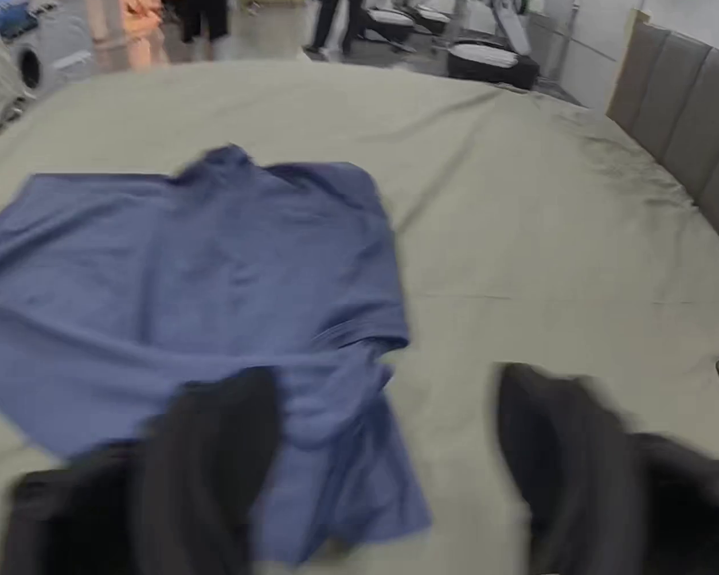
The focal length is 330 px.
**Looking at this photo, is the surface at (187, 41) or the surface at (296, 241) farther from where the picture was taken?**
surface at (187, 41)

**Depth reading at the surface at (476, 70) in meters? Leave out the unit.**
1.852

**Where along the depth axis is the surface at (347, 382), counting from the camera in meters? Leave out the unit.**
0.233

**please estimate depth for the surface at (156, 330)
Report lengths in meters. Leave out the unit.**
0.248

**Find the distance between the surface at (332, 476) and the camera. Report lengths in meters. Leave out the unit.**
0.196

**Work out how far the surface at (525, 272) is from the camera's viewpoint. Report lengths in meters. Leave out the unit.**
0.316

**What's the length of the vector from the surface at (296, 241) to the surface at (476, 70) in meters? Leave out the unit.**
2.302

